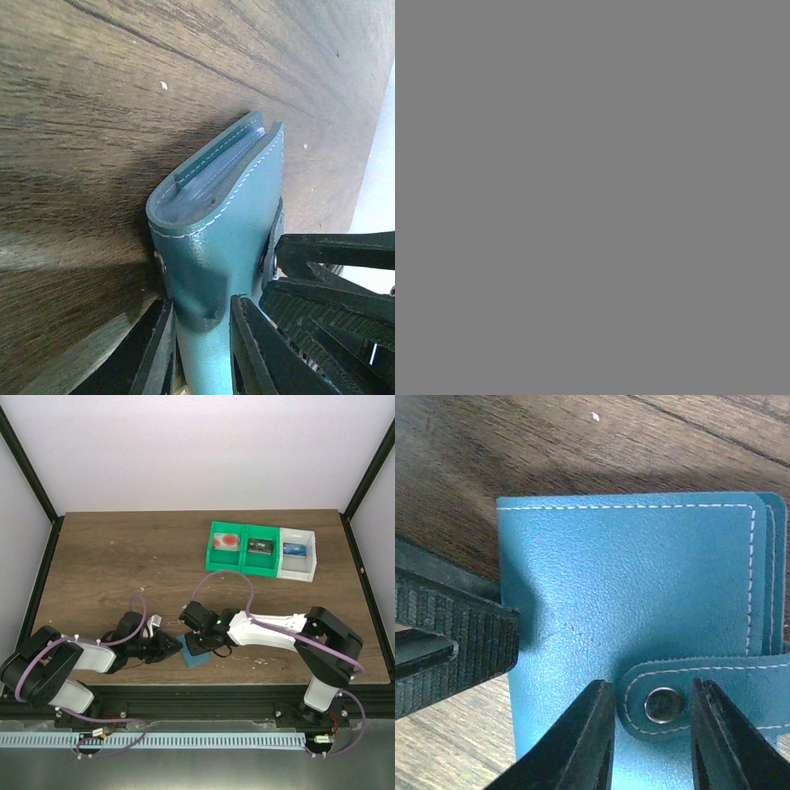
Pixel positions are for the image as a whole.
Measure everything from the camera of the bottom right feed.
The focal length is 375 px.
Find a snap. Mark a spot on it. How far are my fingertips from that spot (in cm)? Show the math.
Where the fingertips would meet: pixel (652, 703), depth ≈ 9.5 cm
Snap: pixel (663, 705), depth ≈ 9.4 cm
Ahead = object depth - fingertip depth = 9.4 - 9.5 = -0.1 cm
Right of the fingertips ≈ 0.3 cm
Down from the fingertips ≈ 0.0 cm
Distance = √(ahead² + right² + down²) = √((-0.1)² + 0.3² + 0.0²) = 0.3 cm
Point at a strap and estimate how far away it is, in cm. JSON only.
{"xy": [768, 679], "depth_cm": 9.3}
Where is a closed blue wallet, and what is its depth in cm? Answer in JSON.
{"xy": [629, 578], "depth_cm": 9.5}
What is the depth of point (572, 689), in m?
0.102
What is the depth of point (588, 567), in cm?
9.6
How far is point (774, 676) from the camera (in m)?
0.094
